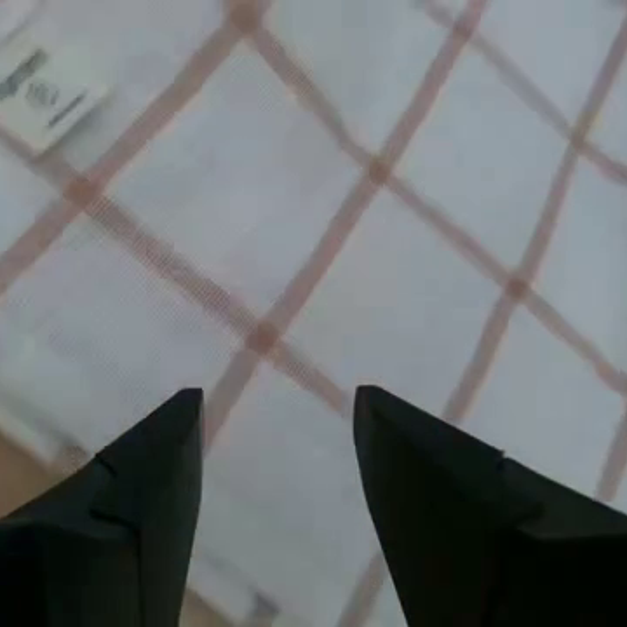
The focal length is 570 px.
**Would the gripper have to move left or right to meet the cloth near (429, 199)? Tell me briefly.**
Right!

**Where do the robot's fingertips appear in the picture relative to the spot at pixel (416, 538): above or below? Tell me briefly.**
The robot's fingertips appear above the spot at pixel (416, 538) in the picture.

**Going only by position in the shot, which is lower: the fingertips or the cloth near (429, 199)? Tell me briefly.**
The fingertips are lower in the shot.

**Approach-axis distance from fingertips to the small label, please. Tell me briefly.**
66 mm.

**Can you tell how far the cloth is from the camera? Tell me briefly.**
Somewhere near 185 mm.

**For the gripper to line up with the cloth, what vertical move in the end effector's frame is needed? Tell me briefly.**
About 29 mm up.

